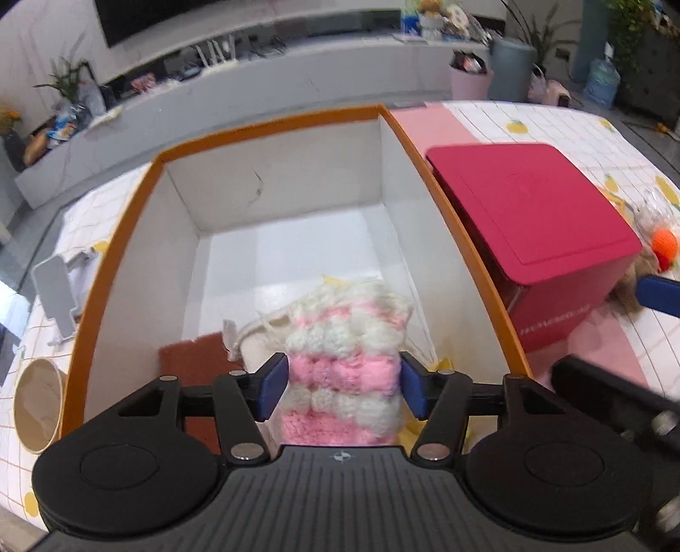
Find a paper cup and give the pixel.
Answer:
[36, 409]

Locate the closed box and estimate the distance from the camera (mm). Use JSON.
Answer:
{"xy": [531, 204], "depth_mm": 152}

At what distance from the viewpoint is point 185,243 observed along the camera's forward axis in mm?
295

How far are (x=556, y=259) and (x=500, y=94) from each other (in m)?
1.799

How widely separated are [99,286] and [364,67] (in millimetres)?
1644

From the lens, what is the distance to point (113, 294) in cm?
17.1

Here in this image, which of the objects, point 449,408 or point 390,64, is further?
point 390,64

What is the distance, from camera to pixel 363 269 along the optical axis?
28.0 cm

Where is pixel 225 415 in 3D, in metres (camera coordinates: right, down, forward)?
(-0.030, 0.034, 0.074)

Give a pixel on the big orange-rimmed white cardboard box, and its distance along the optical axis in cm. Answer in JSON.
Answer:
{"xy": [127, 237], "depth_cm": 19.2}

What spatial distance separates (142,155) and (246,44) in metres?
0.843

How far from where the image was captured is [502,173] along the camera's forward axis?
0.554ft

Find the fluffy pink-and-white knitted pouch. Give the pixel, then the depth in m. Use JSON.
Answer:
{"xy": [344, 361], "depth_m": 0.126}

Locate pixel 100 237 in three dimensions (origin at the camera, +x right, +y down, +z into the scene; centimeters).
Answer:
(-35.0, -6.8, 36.3)

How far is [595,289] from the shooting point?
0.495 feet

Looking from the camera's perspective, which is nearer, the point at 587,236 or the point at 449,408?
the point at 449,408

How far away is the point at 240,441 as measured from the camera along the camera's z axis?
6.4cm

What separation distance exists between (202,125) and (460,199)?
1690mm

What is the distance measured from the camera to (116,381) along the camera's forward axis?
0.511ft

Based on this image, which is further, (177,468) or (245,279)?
(245,279)

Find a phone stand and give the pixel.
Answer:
(55, 292)

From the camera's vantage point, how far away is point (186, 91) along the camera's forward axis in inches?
49.03

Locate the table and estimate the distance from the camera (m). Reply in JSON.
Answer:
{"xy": [552, 127], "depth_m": 0.446}
